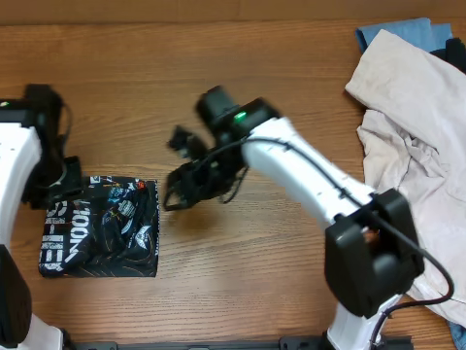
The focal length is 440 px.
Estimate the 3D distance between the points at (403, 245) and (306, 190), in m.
0.116
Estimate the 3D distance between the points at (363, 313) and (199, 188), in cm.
32.0
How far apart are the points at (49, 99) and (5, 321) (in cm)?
35.2
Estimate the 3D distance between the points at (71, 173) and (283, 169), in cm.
35.8
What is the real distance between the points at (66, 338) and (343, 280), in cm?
44.1
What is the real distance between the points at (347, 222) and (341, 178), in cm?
6.4
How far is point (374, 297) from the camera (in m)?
0.478
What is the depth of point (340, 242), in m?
0.449
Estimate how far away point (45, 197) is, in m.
0.712
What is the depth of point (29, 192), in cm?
71.5
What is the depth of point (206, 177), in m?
0.729
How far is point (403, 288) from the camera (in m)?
0.508
